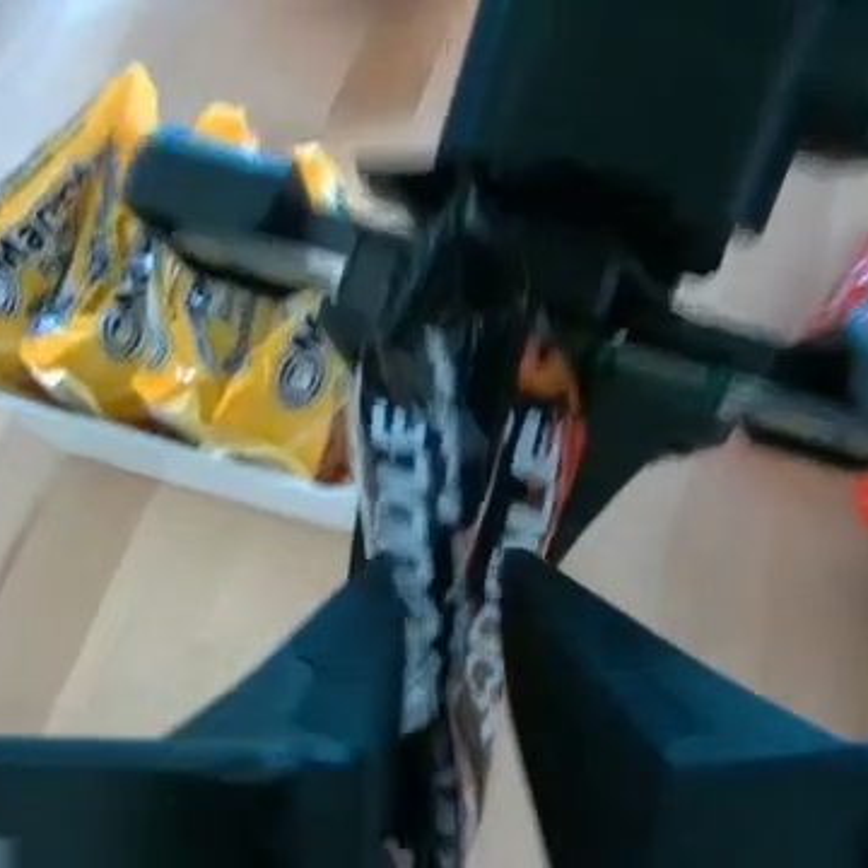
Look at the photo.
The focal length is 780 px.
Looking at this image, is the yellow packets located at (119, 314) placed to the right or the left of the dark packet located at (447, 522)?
Left.

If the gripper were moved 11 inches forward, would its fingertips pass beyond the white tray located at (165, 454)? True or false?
True.

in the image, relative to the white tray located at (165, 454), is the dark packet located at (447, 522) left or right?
Right.

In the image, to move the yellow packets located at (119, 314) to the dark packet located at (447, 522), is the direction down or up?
Down.

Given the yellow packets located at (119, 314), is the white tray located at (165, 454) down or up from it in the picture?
Down.

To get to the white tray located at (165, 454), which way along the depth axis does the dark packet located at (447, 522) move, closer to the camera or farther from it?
Farther.

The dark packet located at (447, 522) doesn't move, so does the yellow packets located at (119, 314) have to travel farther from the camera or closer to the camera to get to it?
Closer.

